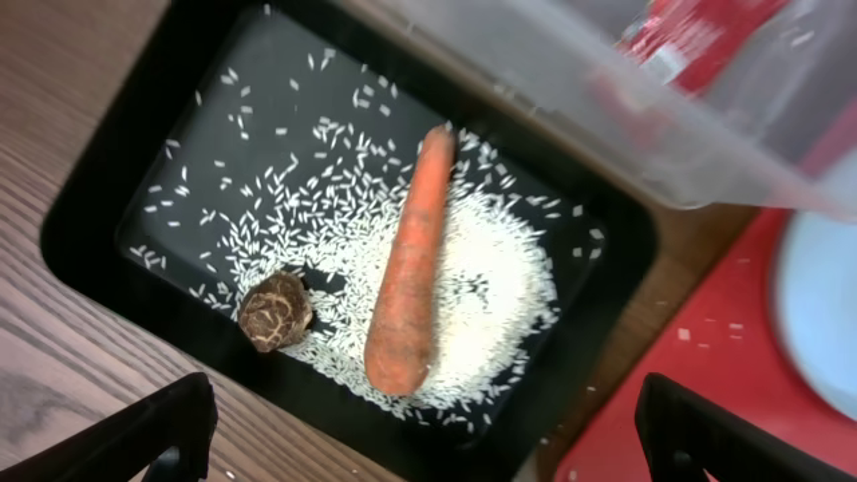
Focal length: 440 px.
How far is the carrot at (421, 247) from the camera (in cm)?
23.6
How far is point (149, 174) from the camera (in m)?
0.244
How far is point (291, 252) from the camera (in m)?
0.251
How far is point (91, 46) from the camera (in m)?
0.240
